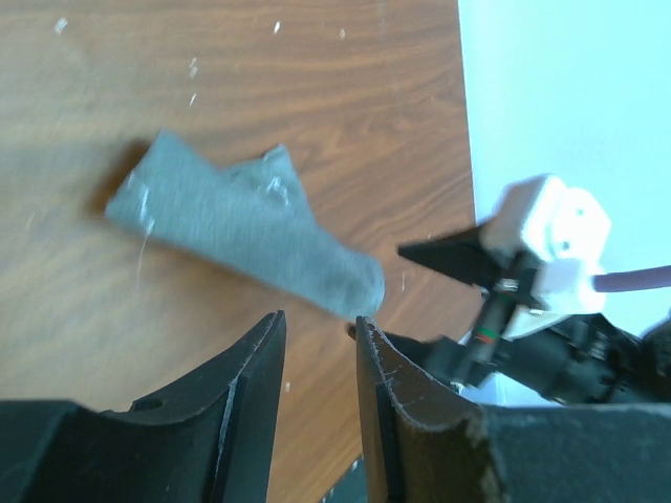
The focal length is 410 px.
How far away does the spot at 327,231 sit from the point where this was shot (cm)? 42.1 centimeters.
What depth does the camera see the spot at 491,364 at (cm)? 21.7 centimeters.
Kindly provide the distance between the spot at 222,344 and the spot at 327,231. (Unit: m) 0.153 meters.
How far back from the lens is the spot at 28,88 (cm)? 22.7 centimeters.
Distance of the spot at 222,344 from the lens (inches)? 13.4 inches.
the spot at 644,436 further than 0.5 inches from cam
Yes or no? Yes.
